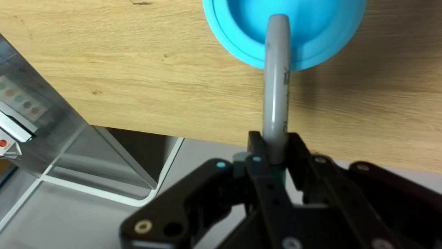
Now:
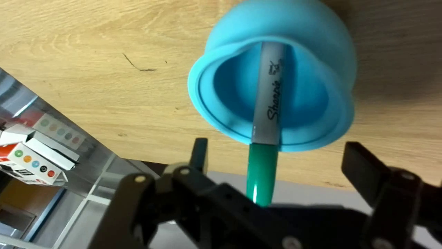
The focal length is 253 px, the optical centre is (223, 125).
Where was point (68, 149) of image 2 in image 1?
[25, 119]
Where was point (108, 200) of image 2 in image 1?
[67, 181]
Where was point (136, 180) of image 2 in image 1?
on the gripper
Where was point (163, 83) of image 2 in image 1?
[155, 22]
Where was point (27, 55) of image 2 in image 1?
out of view
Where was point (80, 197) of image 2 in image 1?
[32, 177]
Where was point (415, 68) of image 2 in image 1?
[405, 9]
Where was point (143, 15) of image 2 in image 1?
out of view
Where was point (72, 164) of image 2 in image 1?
[29, 136]
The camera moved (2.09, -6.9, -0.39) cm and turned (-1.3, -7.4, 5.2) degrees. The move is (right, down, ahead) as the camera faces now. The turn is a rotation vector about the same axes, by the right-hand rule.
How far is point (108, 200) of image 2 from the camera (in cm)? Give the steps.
Match in image 1: (67, 181)
Lens distortion: small
Corrected for the turn = (67, 181) rotated by (1.3, 7.4, -5.2) degrees = (115, 183)
Disparity in y = 183 - 200 = -17 px
Pixels from centre = 183 - 125 = 58 px
Depth = (focal length * move down - pixels from centre * move ahead) / disparity = (253 * (-6.9) - 58 * (-0.39)) / (-17) = (-1745.7 - (-22.62)) / (-17) = -1723.08 / (-17) = 101.4 cm
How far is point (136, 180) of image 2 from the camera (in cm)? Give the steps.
Match in image 1: it moves with the camera, so can't triangulate
Depth ~ 11.1 cm
